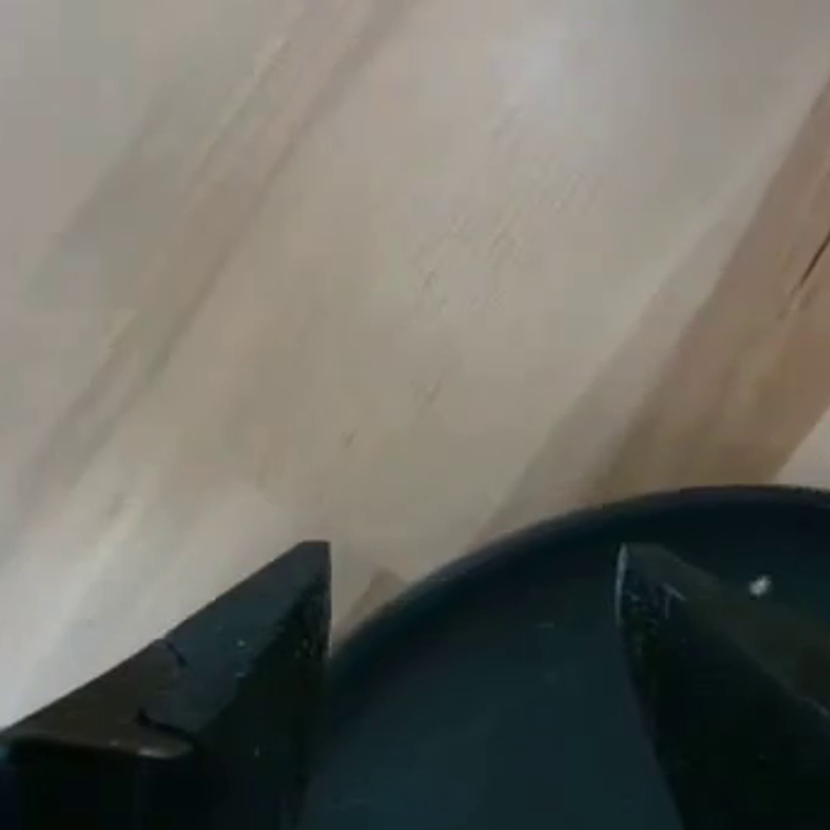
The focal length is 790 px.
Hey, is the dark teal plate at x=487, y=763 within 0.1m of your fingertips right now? Yes
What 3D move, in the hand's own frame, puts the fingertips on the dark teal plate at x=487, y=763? 0.004m to the right / 0.052m down / 0.021m forward
